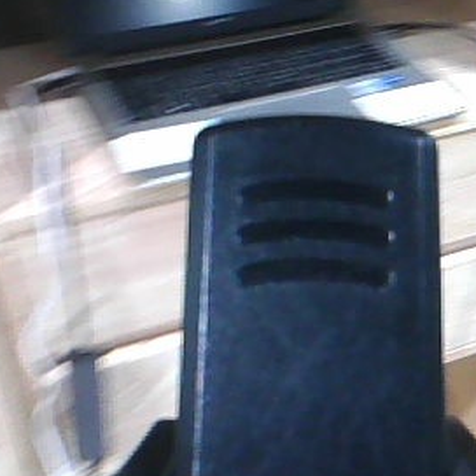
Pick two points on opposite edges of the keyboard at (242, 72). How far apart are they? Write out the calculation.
Real size ≈ 25.3 cm
Endpoints: (118, 95), (380, 48)
Apparent size = √((380 - 118)² + (95 - 48)²) = 266 px
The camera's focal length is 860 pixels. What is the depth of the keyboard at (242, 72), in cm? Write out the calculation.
Distance = focal length × real size / apparent size = 860 × 25.3 / 266 = 81.8 cm
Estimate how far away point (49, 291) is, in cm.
67.0
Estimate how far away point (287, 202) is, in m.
0.11
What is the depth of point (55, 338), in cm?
70.0
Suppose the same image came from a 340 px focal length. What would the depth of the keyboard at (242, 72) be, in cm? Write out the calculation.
Distance = focal length × real size / apparent size = 340 × 25.3 / 266 = 32.3 cm
